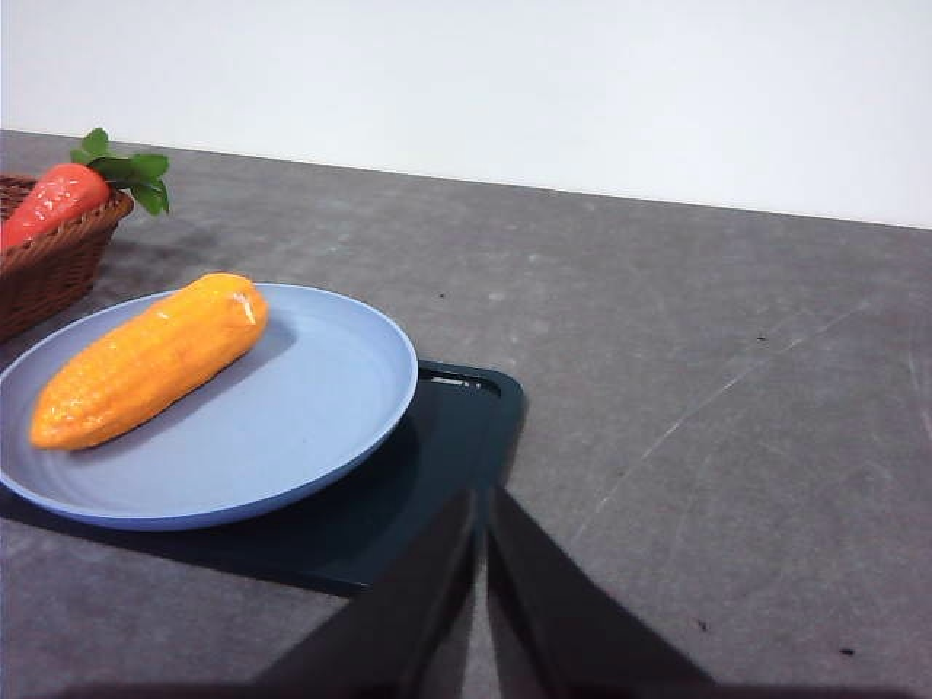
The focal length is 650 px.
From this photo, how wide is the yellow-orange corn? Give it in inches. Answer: About 1.8in, judging by the image.
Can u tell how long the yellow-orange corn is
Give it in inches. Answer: It's 5.2in long.
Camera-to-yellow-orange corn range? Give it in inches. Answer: The yellow-orange corn sits about 12.3in away.
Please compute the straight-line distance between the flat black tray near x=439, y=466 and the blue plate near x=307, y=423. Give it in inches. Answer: Just about 2.9in.
